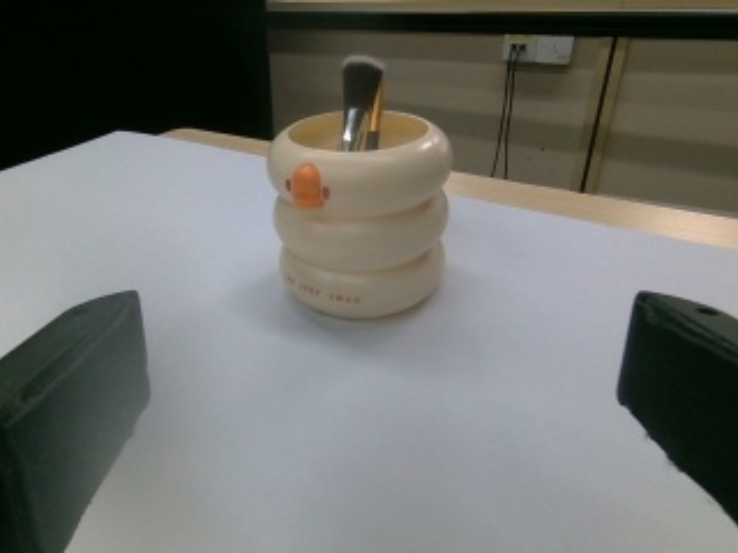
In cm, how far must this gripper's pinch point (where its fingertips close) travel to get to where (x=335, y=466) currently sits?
12.3

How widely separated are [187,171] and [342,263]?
31.0 cm

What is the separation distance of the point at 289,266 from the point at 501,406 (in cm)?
14.0

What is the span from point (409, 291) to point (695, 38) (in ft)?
3.24

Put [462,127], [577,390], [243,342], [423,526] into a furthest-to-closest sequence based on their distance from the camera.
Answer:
[462,127], [243,342], [577,390], [423,526]

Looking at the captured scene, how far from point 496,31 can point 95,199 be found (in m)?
0.88

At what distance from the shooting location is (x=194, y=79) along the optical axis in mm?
1182

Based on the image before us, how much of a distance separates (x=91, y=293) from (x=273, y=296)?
4.86 inches

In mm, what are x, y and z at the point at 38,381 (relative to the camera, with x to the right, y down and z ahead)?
(-41, 13, 59)

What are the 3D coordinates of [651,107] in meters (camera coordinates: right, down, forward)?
(0.727, -0.438, 1.332)

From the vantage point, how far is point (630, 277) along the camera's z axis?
0.33 metres

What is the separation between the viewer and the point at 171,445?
0.22 metres

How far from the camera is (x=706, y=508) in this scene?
0.20 meters

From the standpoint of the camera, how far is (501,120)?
1.50 meters

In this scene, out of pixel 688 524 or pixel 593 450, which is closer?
pixel 688 524

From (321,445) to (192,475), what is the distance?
2.20 inches

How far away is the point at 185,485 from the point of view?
0.20 m

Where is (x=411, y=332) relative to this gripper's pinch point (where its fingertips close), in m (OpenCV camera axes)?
(0.022, 0.024, 0.172)

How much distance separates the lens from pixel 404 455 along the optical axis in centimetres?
21.6

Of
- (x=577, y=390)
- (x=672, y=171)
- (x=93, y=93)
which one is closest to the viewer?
(x=577, y=390)

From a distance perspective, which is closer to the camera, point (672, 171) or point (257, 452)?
point (257, 452)

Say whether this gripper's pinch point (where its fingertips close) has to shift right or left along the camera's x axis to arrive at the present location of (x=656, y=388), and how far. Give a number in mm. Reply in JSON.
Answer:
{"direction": "right", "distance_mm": 44}

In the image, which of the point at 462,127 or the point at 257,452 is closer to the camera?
the point at 257,452

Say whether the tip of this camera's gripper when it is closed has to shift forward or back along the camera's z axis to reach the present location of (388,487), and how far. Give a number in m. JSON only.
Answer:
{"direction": "forward", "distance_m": 0.090}

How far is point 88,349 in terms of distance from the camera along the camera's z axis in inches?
2.61

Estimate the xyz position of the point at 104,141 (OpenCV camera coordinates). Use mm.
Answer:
(-330, -169, 603)

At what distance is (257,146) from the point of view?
2.093 ft
